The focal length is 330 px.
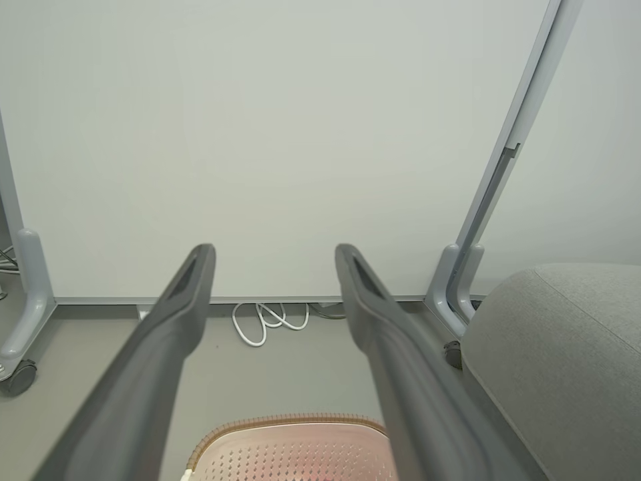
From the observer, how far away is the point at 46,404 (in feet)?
1.73

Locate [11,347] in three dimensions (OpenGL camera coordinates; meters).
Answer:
(-0.562, -0.198, -0.525)

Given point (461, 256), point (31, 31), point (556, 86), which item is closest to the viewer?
point (31, 31)

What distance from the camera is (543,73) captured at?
69.2 centimetres

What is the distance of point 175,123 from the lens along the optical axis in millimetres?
551

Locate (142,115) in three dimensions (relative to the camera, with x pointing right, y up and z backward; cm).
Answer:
(-31.0, 21.9, -53.0)

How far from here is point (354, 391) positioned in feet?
2.32

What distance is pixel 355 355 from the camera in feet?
2.61

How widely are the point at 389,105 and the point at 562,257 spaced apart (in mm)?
732

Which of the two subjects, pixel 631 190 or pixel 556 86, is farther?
pixel 631 190

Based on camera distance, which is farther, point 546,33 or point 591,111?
point 591,111

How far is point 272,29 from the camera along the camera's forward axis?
1.712 feet

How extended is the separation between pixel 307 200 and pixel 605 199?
2.683 ft

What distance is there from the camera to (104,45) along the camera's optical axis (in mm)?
466

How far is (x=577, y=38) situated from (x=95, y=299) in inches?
45.42

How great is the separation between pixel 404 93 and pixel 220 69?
349 millimetres

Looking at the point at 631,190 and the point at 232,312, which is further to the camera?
the point at 631,190

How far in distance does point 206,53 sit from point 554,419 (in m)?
0.77

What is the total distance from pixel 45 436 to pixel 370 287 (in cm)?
68.9

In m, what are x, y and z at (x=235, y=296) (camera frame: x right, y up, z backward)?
(-0.204, -0.136, -0.769)

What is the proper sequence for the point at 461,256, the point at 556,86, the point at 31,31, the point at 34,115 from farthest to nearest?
the point at 461,256, the point at 556,86, the point at 34,115, the point at 31,31

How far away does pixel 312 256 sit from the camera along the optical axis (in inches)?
30.34

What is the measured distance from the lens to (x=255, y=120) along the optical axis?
0.59 meters
